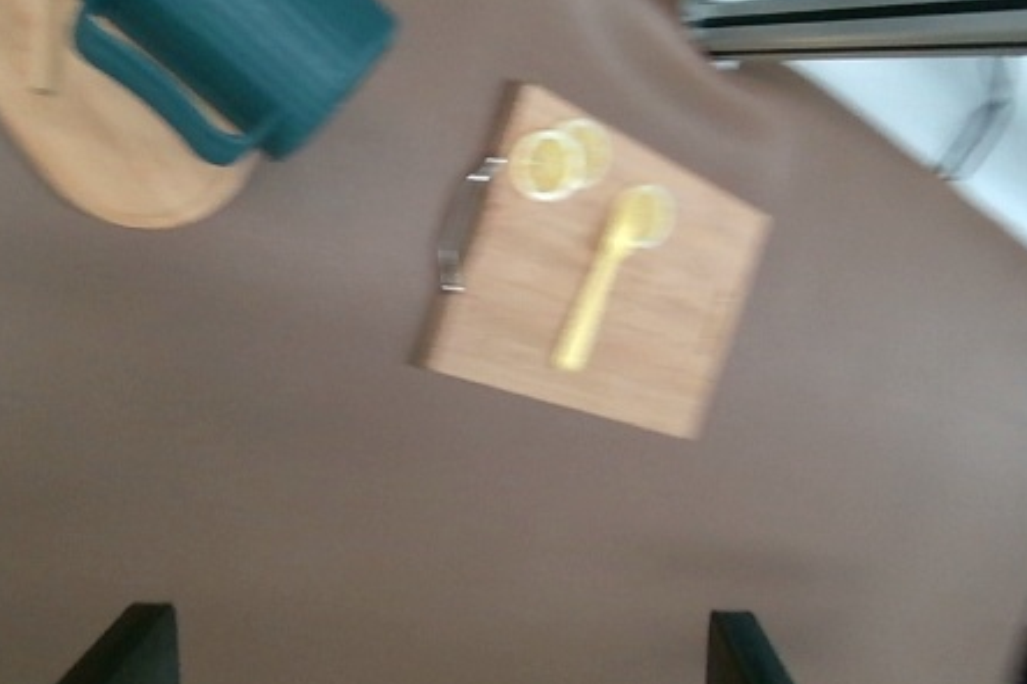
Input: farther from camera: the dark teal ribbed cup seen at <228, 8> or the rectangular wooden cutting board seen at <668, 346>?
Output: Checking the dark teal ribbed cup seen at <228, 8> against the rectangular wooden cutting board seen at <668, 346>, the farther from the camera turns out to be the rectangular wooden cutting board.
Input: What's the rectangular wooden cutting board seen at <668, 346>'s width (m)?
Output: The breadth of the rectangular wooden cutting board seen at <668, 346> is about 0.237 m.
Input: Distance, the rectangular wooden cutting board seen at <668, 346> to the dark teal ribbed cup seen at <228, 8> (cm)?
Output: A string stretched from the rectangular wooden cutting board seen at <668, 346> to the dark teal ribbed cup seen at <228, 8> would measure 61.4 cm.
